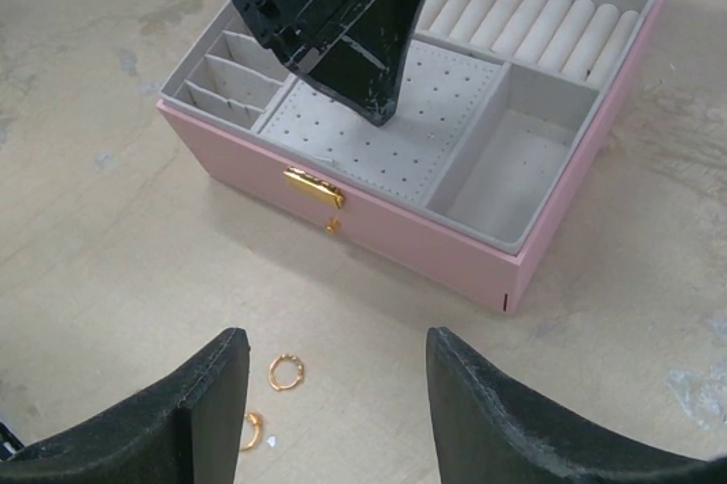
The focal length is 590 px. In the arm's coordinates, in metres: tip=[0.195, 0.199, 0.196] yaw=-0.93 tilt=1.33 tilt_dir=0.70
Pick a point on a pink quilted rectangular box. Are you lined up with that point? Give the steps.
Pink quilted rectangular box: pixel (440, 187)
Spot straight below the gripper: (415, 446)
Gap right in the image ~ 0.026 m
Gap up in the image ~ 0.114 m
Image right, in the arm's axes = (cos(yaw), sin(yaw)) = (cos(-0.93), sin(-0.93)) = (0.598, -0.802)
Image up, in the arm's axes = (-sin(yaw), cos(yaw)) = (0.802, 0.598)
Move = gap right * image right + gap up * image up = 0.026 * (0.598, -0.802) + 0.114 * (0.802, 0.598) = (0.107, 0.047) m
Goal = tip + move = (0.195, 0.199) + (0.107, 0.047) = (0.302, 0.246) m
Length of the move = sqrt(0.107**2 + 0.047**2) = 0.117 m
Lined up (within 0.02 m)? 0.117 >= 0.02, so no
